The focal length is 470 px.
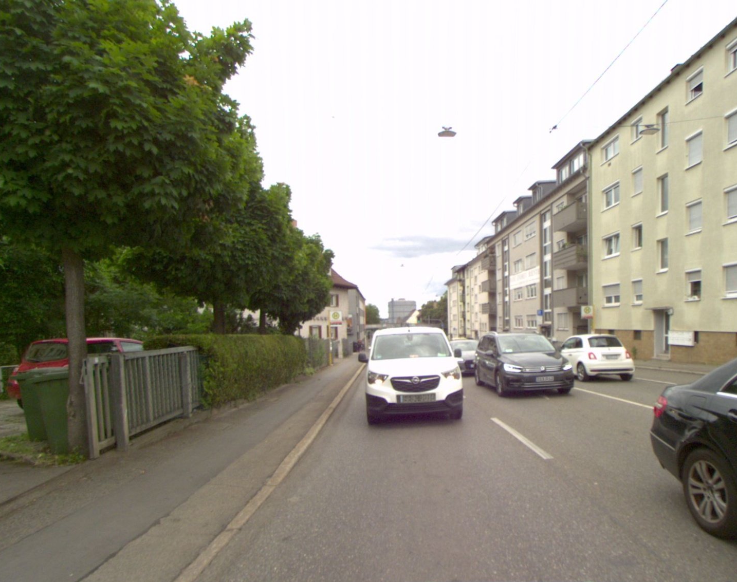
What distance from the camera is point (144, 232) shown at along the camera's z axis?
20.1ft

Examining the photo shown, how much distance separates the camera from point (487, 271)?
59773mm

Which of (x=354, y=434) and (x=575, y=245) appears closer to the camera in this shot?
(x=354, y=434)

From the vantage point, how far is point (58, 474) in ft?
18.8

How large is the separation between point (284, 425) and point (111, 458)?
3.43 meters

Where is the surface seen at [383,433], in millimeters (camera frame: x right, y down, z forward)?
(309, 2550, 8105)

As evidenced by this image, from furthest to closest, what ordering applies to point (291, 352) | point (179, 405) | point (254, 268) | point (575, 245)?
point (575, 245) > point (291, 352) > point (254, 268) > point (179, 405)

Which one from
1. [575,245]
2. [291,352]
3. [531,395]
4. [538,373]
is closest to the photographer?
[538,373]

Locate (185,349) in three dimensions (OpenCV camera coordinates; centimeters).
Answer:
(-316, 110, 878)

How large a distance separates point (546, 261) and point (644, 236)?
1580 centimetres

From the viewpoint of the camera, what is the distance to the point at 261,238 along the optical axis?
374 inches

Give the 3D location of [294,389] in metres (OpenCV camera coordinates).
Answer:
(-2.25, 3.21, 15.21)

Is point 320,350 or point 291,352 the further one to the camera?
point 320,350

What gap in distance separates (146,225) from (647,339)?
23925 millimetres

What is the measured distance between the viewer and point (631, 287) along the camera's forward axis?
23965 millimetres

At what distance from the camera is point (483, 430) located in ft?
24.6

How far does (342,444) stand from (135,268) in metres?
4.73

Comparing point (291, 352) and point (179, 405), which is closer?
point (179, 405)

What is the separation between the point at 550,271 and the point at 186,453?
35456mm

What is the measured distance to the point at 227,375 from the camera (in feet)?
32.0

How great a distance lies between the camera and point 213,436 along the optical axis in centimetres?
789

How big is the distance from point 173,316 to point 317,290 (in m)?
5.02

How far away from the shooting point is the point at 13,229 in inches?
211
